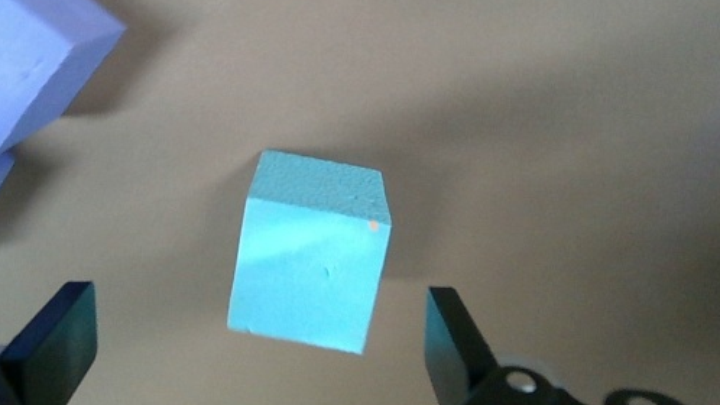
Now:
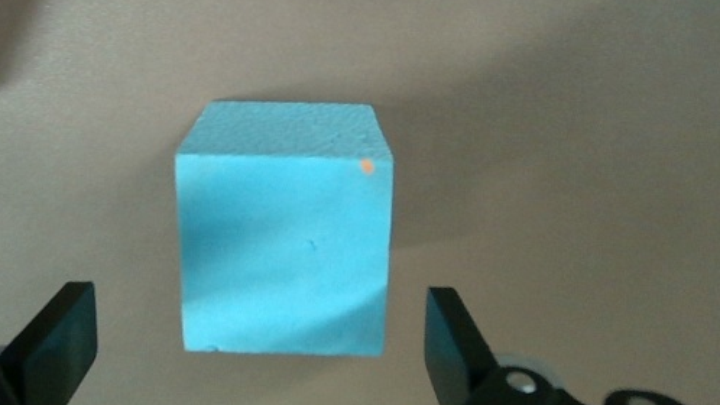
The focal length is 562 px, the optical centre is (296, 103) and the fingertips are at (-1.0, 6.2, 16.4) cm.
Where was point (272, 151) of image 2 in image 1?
[311, 204]
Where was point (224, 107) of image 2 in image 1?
[275, 158]
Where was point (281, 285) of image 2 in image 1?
[301, 295]
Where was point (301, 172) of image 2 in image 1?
[328, 223]
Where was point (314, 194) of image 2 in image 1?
[334, 238]
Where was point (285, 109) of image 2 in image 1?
[318, 165]
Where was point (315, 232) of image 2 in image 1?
[330, 263]
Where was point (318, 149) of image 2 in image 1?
[342, 208]
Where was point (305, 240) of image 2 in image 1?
[323, 268]
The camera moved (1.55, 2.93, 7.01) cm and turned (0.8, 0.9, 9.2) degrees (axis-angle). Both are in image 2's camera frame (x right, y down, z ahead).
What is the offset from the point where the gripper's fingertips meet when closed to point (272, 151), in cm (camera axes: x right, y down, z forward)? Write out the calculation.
Same point in image 1: (311, 204)
Lens distortion: small
Without the rotation = (311, 204) rotated by (-0.8, -0.9, -9.2) degrees = (319, 209)
Shift in y = 209 - 151 = 58 px
Pixels from centre = 209 - 103 = 106 px
Depth = (focal length * move down - pixels from centre * move ahead) / shift = (562 * 2.93 - 106 * 7.01) / 58 = (1646.66 - 743.06) / 58 = 903.6 / 58 = 15.6 cm
Right of the camera = (x - centre x) * depth / focal length = (272 - 296) * 15.6 / 562 = -0.7 cm
Down from the camera = (y - centre y) * depth / focal length = (151 - 103) * 15.6 / 562 = 1.3 cm
Offset = (right, down, depth) - fingertips = (-0.7, 1.3, 15.6) - (-1.0, 6.2, 16.4) = (0.3, -4.9, -0.8) cm
Between the fingers? no
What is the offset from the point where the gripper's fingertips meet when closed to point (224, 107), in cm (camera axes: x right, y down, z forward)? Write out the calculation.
Same point in image 1: (275, 158)
Lens distortion: small
Without the rotation = (275, 158) rotated by (-0.8, -0.9, -9.2) degrees = (276, 169)
Shift in y = 169 - 107 = 62 px
Pixels from centre = 169 - 103 = 66 px
Depth = (focal length * move down - pixels from centre * move ahead) / shift = (562 * 2.93 - 66 * 7.01) / 62 = (1646.66 - 462.66) / 62 = 1184 / 62 = 19.1 cm
Right of the camera = (x - centre x) * depth / focal length = (224 - 296) * 19.1 / 562 = -2.4 cm
Down from the camera = (y - centre y) * depth / focal length = (107 - 103) * 19.1 / 562 = 0.1 cm
Offset = (right, down, depth) - fingertips = (-2.4, 0.1, 19.1) - (-1.0, 6.2, 16.4) = (-1.4, -6.1, 2.7) cm
Between the fingers? no
